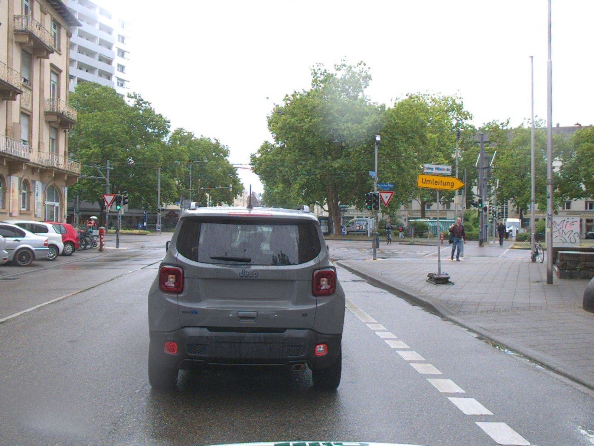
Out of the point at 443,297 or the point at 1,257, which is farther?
the point at 1,257

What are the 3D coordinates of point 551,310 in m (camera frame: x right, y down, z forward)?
(4.48, 1.47, 10.63)

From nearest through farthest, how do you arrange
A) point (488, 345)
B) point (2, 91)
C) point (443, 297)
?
1. point (488, 345)
2. point (443, 297)
3. point (2, 91)

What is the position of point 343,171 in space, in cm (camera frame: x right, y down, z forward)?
(567, -602, 7348)

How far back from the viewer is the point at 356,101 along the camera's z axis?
77401 millimetres

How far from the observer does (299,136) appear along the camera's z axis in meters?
70.2

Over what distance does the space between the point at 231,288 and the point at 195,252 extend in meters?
0.42

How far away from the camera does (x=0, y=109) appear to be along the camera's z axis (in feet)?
107

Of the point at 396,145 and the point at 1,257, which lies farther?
the point at 396,145

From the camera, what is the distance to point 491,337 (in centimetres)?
880

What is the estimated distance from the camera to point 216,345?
4861 mm

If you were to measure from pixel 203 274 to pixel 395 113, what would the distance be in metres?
69.5

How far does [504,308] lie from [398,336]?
11.1 ft

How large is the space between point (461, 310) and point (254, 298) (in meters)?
7.08

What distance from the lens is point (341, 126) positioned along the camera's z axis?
6895cm

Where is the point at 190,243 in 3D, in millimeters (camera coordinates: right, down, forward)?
(-891, 164, 5017)

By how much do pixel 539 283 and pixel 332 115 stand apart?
57240 mm

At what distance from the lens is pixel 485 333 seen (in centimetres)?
901

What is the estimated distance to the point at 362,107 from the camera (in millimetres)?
73105

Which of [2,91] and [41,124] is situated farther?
[41,124]

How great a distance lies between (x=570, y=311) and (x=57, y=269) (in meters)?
16.7

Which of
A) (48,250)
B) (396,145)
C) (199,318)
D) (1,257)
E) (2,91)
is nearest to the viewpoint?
(199,318)

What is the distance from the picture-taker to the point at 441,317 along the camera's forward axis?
35.4 feet
